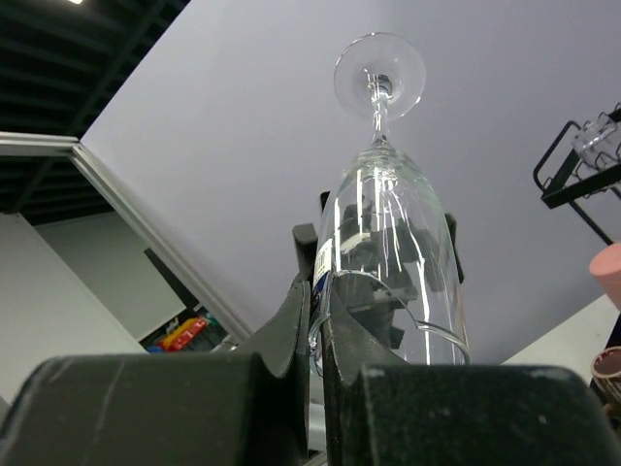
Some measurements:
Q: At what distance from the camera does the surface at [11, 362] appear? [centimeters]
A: That's 227.1 cm.
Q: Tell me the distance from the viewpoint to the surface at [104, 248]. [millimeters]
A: It's roughly 3430 mm from the lens.
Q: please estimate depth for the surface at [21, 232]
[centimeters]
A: I'd estimate 285.1 cm.
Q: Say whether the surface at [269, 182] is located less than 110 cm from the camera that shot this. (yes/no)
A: yes
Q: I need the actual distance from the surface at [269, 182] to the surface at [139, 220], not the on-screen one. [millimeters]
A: That's roughly 316 mm.
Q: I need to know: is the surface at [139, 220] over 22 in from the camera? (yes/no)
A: yes
